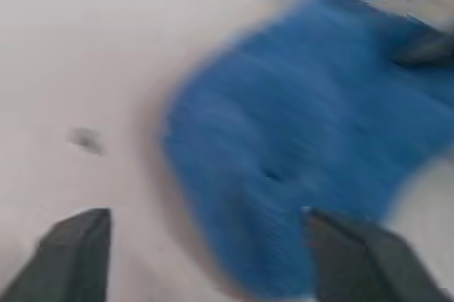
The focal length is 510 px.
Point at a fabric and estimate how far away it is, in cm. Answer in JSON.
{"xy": [302, 119], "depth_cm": 16.6}
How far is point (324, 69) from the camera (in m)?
0.191
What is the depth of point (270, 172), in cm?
15.5
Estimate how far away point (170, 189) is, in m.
0.149
